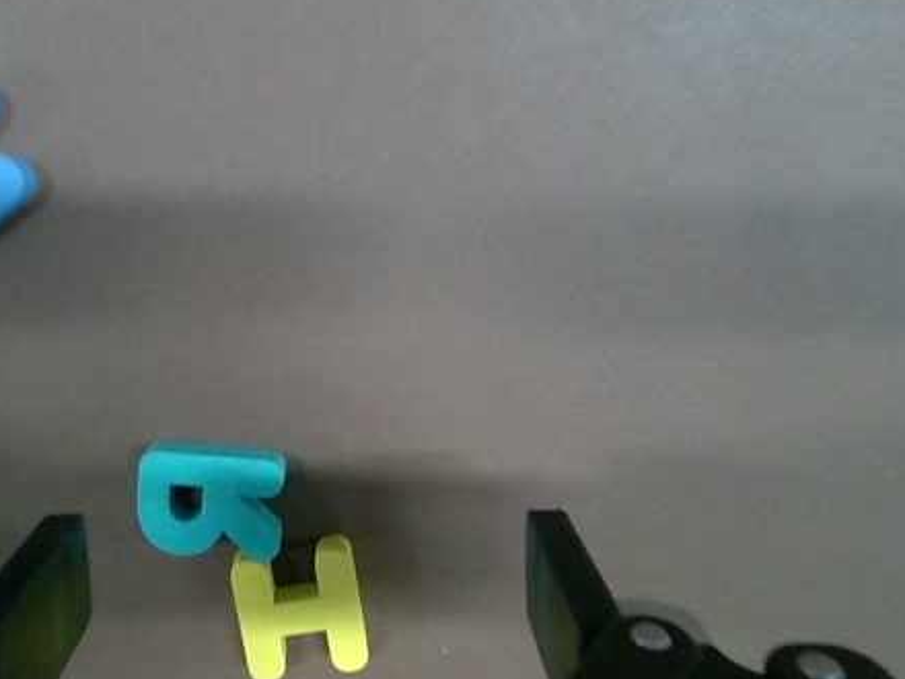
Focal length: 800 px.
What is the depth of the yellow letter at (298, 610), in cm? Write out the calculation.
True size ≈ 2.8 cm
Opposite edges: (240, 621), (359, 600)
Size in the image = √((359 - 240)² + (621 - 600)²) = 121 px
Depth = focal length × true size / size in the image = 800 × 2.8 / 121 = 18.5 cm
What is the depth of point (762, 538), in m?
0.191
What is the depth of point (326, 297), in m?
0.187
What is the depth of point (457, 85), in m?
0.181
